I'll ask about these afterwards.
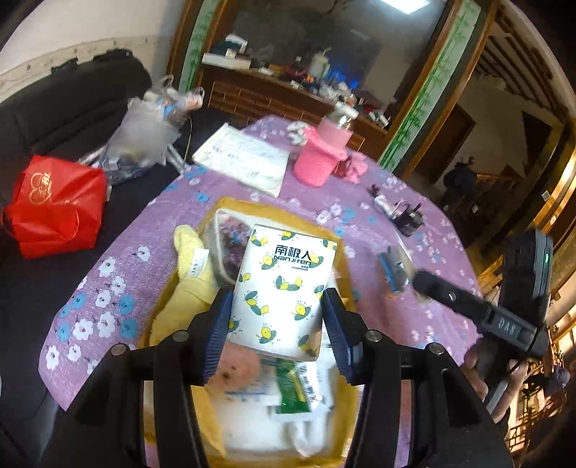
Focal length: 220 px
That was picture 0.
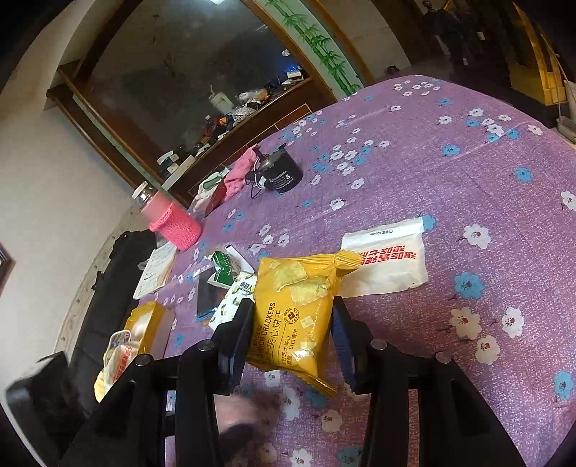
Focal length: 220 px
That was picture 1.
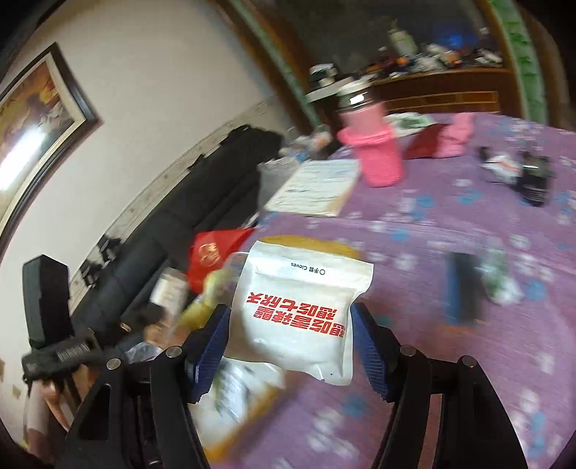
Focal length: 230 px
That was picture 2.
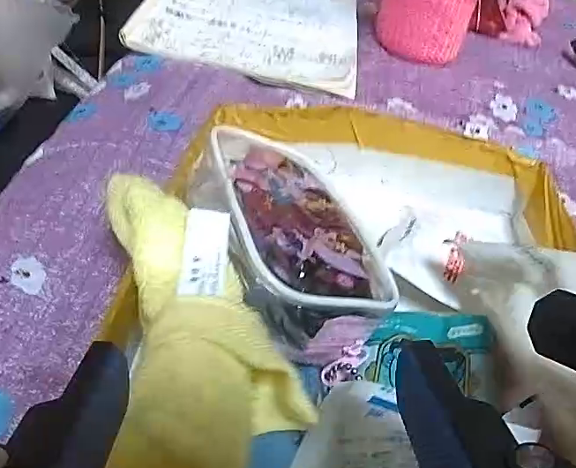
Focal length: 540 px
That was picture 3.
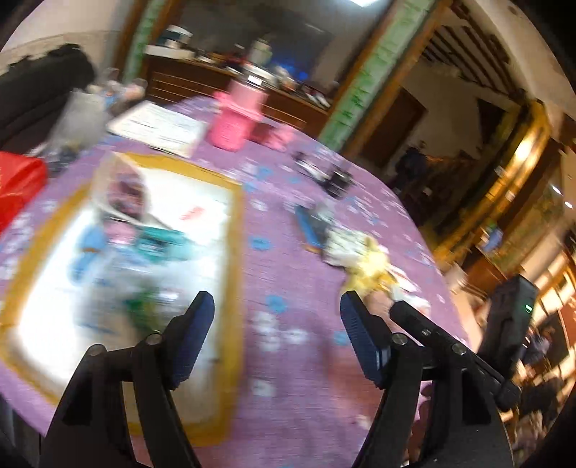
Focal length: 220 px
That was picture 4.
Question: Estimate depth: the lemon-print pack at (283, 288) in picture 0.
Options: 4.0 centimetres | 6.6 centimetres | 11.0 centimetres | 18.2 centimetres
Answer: 11.0 centimetres

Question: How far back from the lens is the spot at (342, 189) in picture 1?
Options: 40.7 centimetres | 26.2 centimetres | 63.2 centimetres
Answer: 26.2 centimetres

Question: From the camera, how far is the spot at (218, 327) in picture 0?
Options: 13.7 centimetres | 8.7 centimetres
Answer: 8.7 centimetres

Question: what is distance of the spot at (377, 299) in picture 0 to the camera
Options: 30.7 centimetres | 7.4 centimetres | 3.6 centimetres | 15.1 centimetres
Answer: 30.7 centimetres

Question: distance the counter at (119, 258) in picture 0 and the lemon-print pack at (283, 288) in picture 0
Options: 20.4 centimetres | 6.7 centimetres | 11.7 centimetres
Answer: 20.4 centimetres

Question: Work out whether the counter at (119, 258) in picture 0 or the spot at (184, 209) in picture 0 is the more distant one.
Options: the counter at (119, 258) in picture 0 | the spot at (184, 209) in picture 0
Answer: the spot at (184, 209) in picture 0

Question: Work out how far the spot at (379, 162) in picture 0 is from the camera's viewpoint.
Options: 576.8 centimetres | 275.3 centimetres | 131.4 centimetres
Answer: 131.4 centimetres

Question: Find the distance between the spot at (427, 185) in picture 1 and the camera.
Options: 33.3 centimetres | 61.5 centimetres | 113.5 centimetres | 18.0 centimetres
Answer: 18.0 centimetres

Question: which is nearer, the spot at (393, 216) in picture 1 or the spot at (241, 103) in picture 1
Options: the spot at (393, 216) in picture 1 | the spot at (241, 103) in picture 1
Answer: the spot at (393, 216) in picture 1

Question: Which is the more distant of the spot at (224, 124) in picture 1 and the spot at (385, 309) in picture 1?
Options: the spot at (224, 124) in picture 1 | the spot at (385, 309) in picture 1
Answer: the spot at (224, 124) in picture 1

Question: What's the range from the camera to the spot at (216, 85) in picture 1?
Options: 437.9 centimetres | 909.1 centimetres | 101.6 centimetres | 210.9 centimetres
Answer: 101.6 centimetres

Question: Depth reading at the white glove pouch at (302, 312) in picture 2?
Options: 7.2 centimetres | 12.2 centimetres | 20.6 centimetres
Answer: 12.2 centimetres

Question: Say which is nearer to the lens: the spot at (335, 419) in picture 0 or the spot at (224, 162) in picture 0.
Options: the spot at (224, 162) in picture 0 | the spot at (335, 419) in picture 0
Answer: the spot at (335, 419) in picture 0

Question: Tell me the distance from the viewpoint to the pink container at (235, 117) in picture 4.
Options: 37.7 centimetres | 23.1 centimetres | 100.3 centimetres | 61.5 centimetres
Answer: 37.7 centimetres

